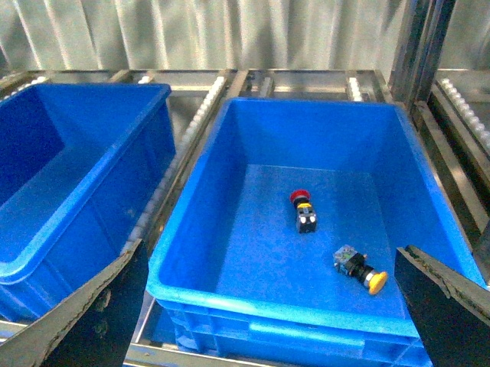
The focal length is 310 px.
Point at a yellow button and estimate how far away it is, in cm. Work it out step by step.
Position in the image: (378, 279)
Endpoints: (369, 293), (384, 271)
Size in pixels = sqrt((384 - 369)**2 + (293 - 271)**2) = 27 px
Actual size ~ 3.9 cm
Distance from the camera = focal length * actual size / size in pixels = 310 * 3.9 / 27 = 44.8 cm
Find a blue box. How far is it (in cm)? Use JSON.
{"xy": [243, 284], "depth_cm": 47.6}
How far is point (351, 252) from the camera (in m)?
0.486
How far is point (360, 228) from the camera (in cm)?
55.4
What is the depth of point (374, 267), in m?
0.483
